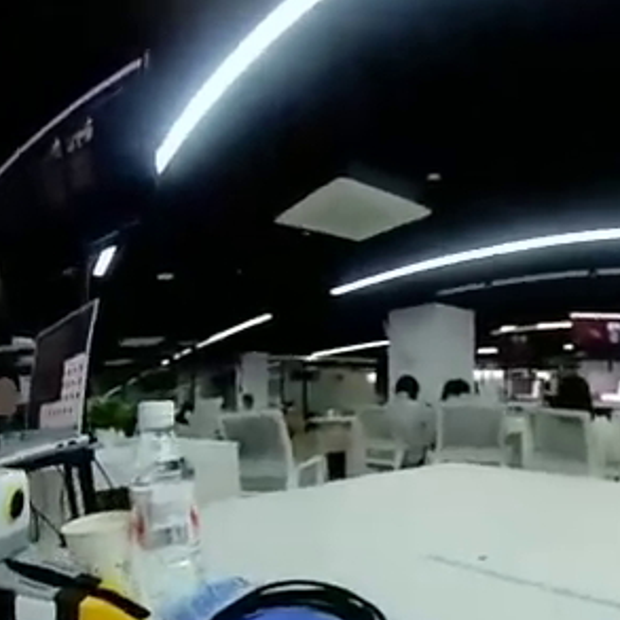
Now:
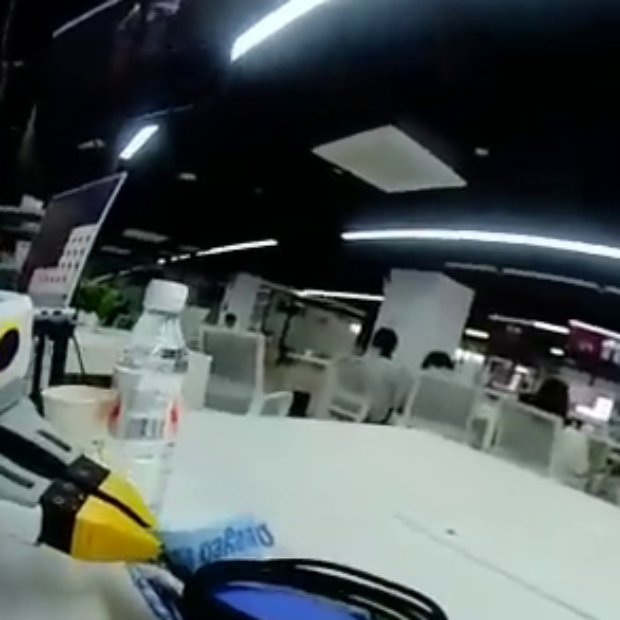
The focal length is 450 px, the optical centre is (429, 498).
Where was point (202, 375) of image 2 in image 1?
[231, 462]
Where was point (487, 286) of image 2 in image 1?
[483, 303]
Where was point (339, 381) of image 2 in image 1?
[367, 434]
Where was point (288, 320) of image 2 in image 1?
[305, 386]
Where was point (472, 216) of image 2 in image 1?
[447, 241]
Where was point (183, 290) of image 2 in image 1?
[169, 405]
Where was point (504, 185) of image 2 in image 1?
[467, 202]
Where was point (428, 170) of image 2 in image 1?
[391, 209]
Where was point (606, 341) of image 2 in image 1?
[610, 324]
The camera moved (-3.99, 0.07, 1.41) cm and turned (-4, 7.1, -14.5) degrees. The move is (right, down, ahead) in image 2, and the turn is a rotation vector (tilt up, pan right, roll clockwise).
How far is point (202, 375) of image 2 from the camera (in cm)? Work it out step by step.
In image 1: (231, 462)
Lens distortion: too large to triangulate
Estimated depth ≈ 187.7 cm
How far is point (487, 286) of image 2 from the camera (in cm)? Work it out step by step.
In image 1: (483, 303)
Lens distortion: too large to triangulate
Estimated depth ≈ 477.7 cm
